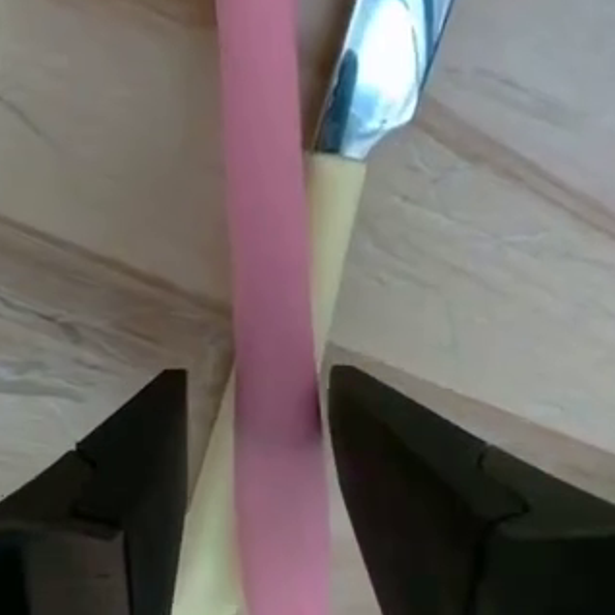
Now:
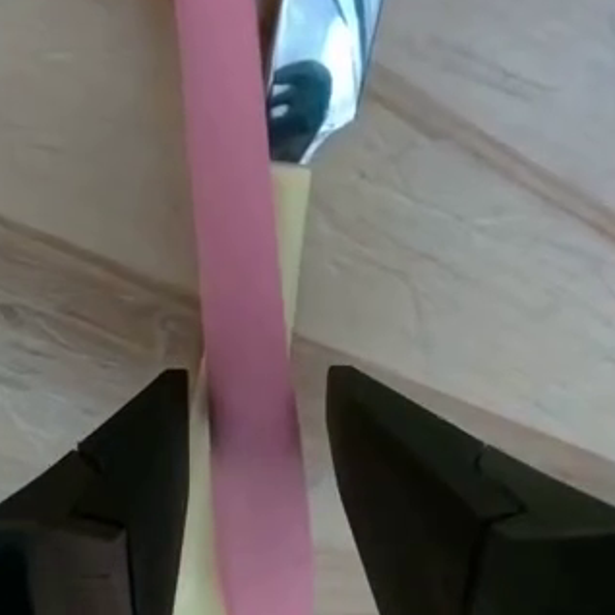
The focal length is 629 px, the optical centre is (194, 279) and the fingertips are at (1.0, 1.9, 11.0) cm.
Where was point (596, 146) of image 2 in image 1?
out of view
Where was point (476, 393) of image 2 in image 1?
[502, 398]
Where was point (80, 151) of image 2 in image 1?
[137, 179]
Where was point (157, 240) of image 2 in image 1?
[209, 261]
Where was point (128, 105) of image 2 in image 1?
[185, 135]
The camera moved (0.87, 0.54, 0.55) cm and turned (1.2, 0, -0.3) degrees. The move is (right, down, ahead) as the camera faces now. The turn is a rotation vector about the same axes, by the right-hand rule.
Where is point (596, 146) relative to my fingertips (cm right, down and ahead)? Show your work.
Same point in image 1: out of view, so can't triangulate
Estimated depth ≈ 10.6 cm
Right of the camera = (x - centre x) · depth / focal length = (596 - 194) · 10.6 / 629 = 6.8 cm
Down from the camera = (y - centre y) · depth / focal length = (146 - 279) · 10.6 / 629 = -2.2 cm
From the fingertips = (right, down, depth) - fingertips = (6.8, -2.2, 10.6) - (1.0, 1.9, 11.0) = (5.8, -4.1, -0.4) cm
Would the fingertips close on that exact spot? no
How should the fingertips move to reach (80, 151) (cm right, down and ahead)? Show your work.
Same point in image 1: (137, 179)
Lens distortion: small
Corrected for the turn = (137, 179) rotated by (-1.2, 0, 0.3) degrees = (138, 192)
Parallax in x = 138 - 80 = 58 px
Pixels from centre = 138 - 194 = -56 px
Depth = (focal length · move right - pixels from centre · move ahead) / parallax = (629 · 0.87 - (-56) · 0.55) / 58 = (547.23 - (-30.8)) / 58 = 578.03 / 58 = 10.0 cm
Right of the camera = (x - centre x) · depth / focal length = (80 - 194) · 10.0 / 629 = -1.8 cm
Down from the camera = (y - centre y) · depth / focal length = (151 - 279) · 10.0 / 629 = -2.0 cm
From the fingertips = (right, down, depth) - fingertips = (-1.8, -2.0, 10.0) - (1.0, 1.9, 11.0) = (-2.8, -3.9, -1.0) cm
Would the fingertips close on that exact spot? no
